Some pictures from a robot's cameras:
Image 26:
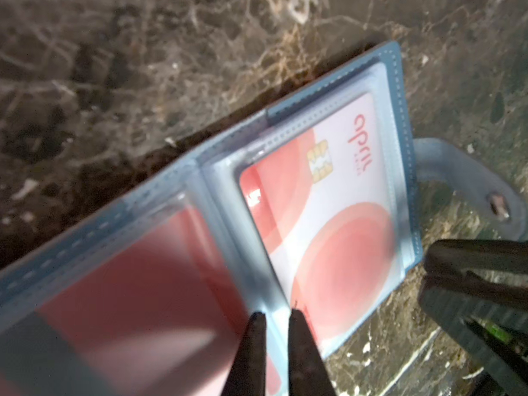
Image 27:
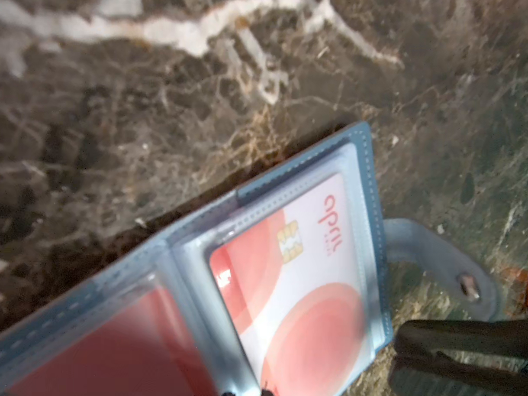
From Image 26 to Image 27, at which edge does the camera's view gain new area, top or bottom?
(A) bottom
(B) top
(B)

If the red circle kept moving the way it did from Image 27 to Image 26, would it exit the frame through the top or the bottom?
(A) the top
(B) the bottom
(A)

